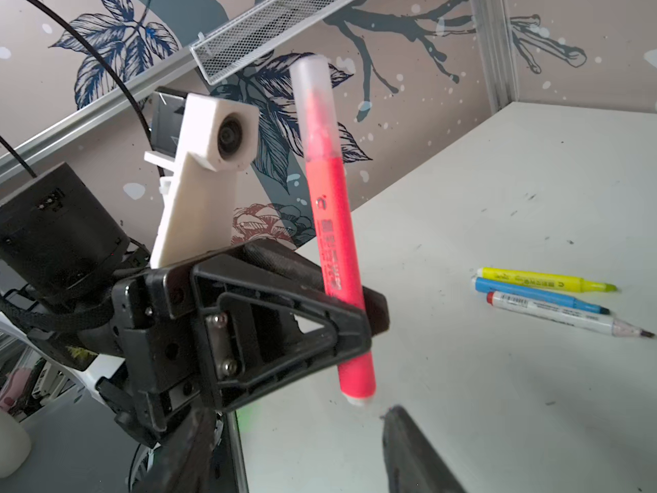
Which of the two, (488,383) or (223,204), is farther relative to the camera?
(488,383)

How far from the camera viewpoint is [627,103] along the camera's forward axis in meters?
0.591

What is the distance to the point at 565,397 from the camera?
1.051ft

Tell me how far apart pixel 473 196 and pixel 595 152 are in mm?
167

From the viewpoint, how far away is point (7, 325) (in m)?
0.296

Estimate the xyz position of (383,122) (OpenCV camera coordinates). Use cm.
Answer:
(11.0, -24.0, 70.8)

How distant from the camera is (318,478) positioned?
35.1 cm

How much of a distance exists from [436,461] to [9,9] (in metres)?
0.684

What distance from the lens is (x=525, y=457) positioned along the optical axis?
0.991 ft

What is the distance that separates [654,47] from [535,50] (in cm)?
18.2

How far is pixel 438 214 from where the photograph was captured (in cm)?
56.6

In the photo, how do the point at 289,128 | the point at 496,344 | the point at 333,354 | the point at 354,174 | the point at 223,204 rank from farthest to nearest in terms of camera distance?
the point at 354,174
the point at 289,128
the point at 496,344
the point at 223,204
the point at 333,354

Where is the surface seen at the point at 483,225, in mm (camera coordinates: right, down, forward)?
(216, -30, 507)

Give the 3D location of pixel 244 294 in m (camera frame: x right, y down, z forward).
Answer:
(-0.037, 0.019, 0.147)

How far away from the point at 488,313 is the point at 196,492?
0.385 meters

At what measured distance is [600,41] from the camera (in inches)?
22.59

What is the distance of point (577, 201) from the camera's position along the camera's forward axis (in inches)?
18.43

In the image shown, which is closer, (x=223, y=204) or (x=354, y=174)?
(x=223, y=204)

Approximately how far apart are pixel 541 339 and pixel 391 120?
487 millimetres

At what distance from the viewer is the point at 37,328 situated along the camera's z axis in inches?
9.05

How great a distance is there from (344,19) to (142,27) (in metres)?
0.342

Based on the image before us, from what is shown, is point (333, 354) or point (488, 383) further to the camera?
point (488, 383)

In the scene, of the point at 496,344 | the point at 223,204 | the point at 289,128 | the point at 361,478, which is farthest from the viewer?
the point at 289,128
